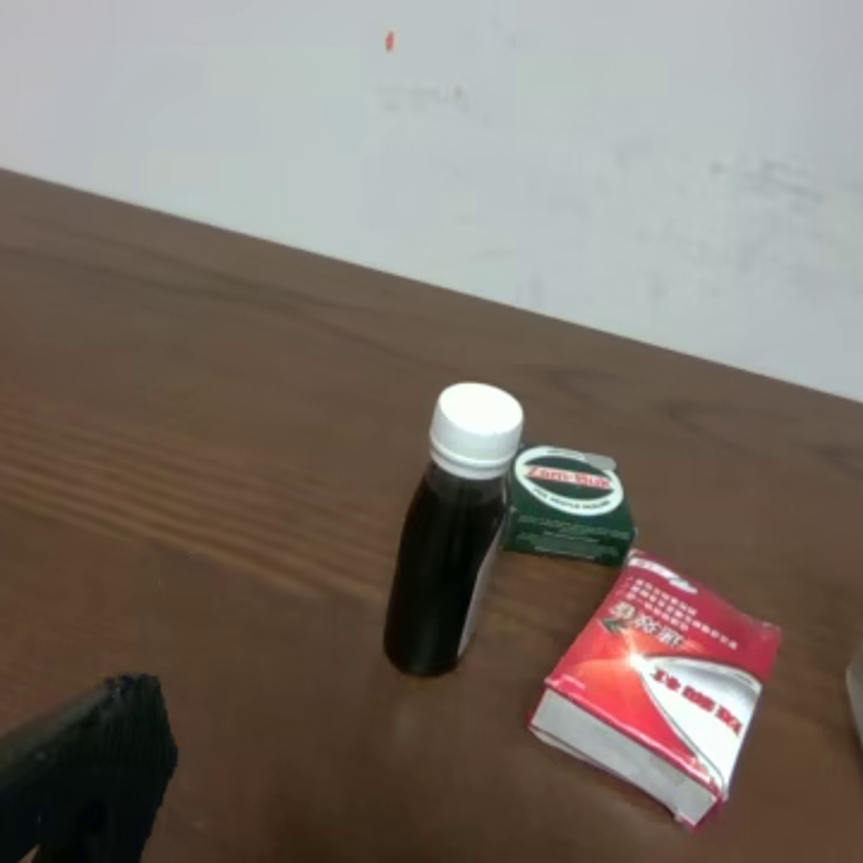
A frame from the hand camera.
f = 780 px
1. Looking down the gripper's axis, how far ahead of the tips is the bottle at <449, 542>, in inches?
Roughly 6.0 inches.
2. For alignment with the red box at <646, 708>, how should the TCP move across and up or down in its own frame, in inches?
1.7 inches right / 5.2 inches down.
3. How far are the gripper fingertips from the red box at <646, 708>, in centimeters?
Roughly 18.8 centimeters.
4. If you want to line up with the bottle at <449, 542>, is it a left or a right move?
Left.
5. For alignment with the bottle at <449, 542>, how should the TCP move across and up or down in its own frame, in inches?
1.0 inches left / 3.1 inches down.
